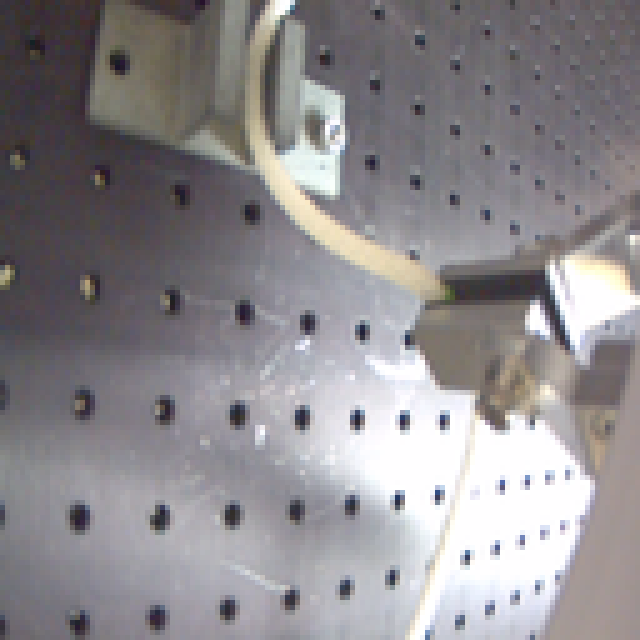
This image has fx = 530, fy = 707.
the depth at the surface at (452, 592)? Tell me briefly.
0.228 m from the camera.
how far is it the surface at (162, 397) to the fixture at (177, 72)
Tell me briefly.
Best guess: 0.073 m.
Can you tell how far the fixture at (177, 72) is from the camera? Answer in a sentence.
Its depth is about 0.146 m.
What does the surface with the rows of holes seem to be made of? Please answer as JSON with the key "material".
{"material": "metal"}
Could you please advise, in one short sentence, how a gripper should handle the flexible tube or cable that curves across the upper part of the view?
Grip it gently and avoid pulling hard or kinking it.
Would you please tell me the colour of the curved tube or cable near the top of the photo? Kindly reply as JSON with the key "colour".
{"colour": "cream"}
